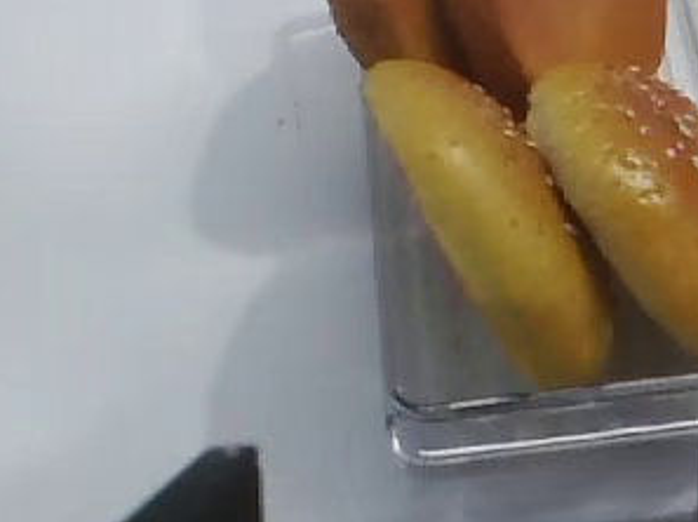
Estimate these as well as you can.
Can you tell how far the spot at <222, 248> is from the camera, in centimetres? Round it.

36

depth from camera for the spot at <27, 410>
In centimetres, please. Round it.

34

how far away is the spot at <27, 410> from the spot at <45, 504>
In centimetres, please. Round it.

3

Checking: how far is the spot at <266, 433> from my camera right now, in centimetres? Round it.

33

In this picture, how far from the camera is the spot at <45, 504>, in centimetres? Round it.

33

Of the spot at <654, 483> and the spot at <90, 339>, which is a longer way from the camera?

spot at <90, 339>

